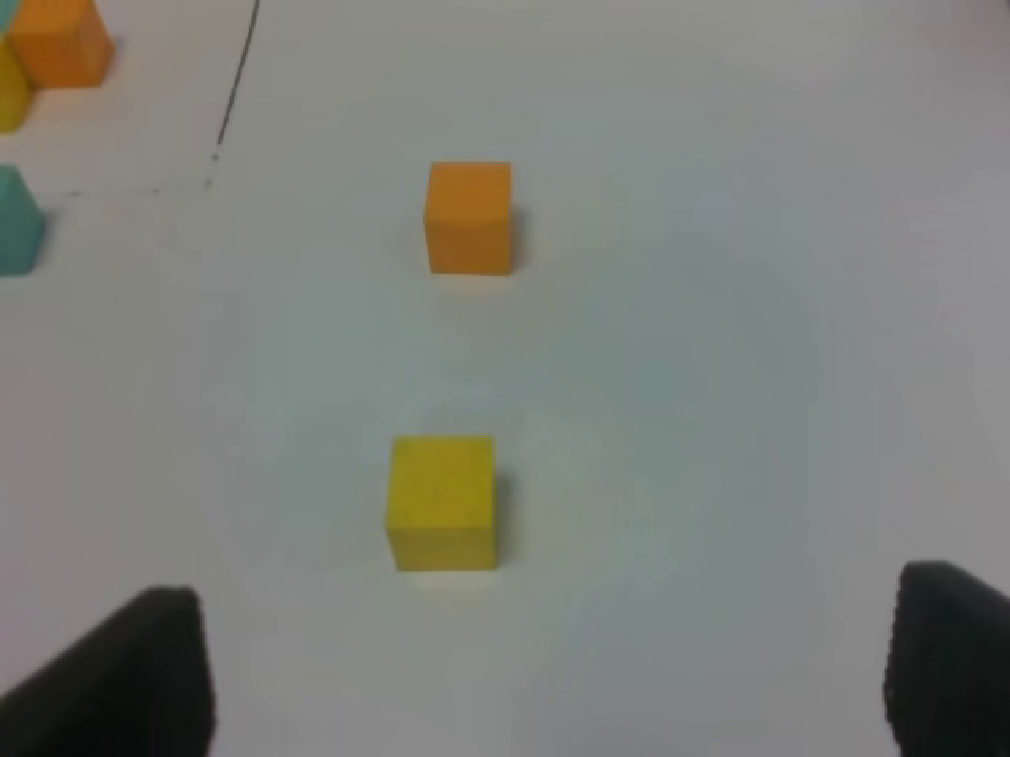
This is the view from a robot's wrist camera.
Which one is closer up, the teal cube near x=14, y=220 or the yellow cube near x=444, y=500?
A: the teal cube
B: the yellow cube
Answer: B
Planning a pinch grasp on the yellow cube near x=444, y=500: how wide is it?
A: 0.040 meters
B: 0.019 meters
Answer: A
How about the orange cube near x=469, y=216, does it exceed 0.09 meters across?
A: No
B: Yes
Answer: A
